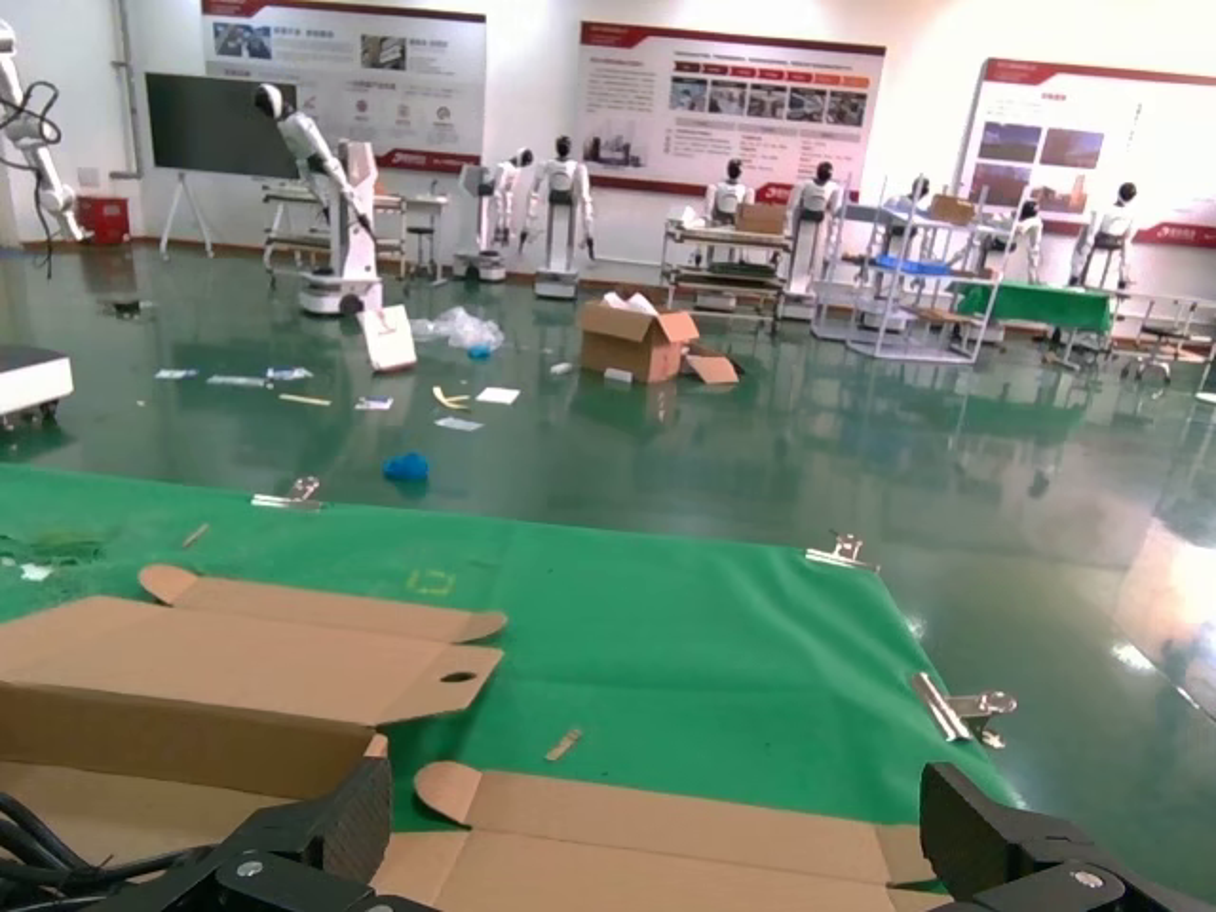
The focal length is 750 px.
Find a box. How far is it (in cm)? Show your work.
Location: (622, 341)
Edge pixels: (581, 337), (681, 349)
Apparent span = √((681 − 581)² + (349 − 337)²) = 101 px
Real span ≈ 60.1 cm
Distance = focal length × real span / apparent span = 750 × 60.1 / 101 = 446.3 cm
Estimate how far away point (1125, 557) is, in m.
2.906
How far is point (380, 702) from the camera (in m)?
0.449
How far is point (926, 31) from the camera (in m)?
6.177
